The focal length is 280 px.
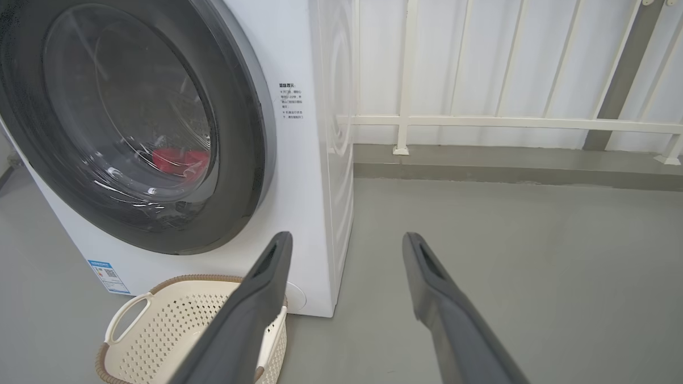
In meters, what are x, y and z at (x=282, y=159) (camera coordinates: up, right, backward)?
(0.050, -0.094, -0.440)

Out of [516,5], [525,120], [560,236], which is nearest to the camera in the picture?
[560,236]

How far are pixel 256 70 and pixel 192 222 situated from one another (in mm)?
289

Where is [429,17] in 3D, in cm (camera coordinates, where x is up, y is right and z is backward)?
(69.9, 35.1, -112.2)

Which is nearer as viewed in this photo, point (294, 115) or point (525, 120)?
point (294, 115)

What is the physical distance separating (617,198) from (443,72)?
32.62 inches

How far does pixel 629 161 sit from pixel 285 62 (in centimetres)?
153.5

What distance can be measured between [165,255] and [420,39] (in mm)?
1191

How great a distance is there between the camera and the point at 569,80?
115.0cm

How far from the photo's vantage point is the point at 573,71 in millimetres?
1131

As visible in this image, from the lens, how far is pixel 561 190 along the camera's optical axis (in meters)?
1.116

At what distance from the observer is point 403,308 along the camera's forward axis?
659mm

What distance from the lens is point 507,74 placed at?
1.161m

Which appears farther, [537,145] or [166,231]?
[537,145]

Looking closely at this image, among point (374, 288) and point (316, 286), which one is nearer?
point (316, 286)

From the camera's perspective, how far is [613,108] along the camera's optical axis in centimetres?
116.6

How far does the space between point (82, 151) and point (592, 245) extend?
50.95 inches

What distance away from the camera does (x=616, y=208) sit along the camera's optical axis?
3.212 ft

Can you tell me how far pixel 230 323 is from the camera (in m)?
0.065

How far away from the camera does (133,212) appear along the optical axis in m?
0.509

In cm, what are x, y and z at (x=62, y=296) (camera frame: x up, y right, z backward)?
(-29.3, -78.0, -73.1)

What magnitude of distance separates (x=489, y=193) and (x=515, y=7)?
719mm

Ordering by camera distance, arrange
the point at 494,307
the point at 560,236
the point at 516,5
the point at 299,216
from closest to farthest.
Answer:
the point at 299,216 → the point at 494,307 → the point at 560,236 → the point at 516,5
